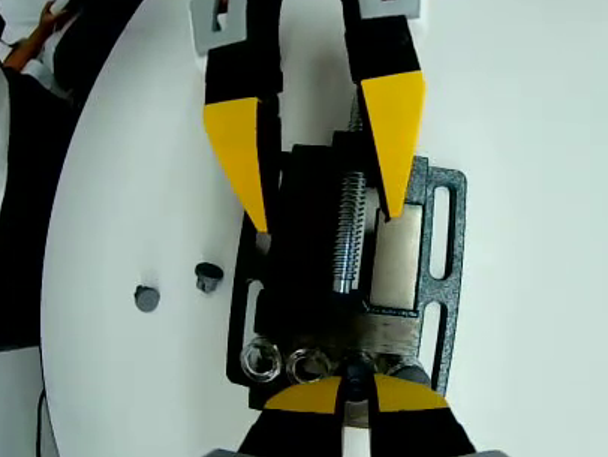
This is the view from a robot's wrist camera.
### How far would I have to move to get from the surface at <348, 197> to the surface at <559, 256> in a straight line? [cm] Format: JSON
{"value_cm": 15.0}

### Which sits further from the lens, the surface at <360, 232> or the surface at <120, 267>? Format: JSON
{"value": "surface at <120, 267>"}

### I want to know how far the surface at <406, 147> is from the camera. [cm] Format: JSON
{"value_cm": 9.4}

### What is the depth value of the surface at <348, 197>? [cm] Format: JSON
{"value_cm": 15.8}

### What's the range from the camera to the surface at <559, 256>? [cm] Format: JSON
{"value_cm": 16.0}

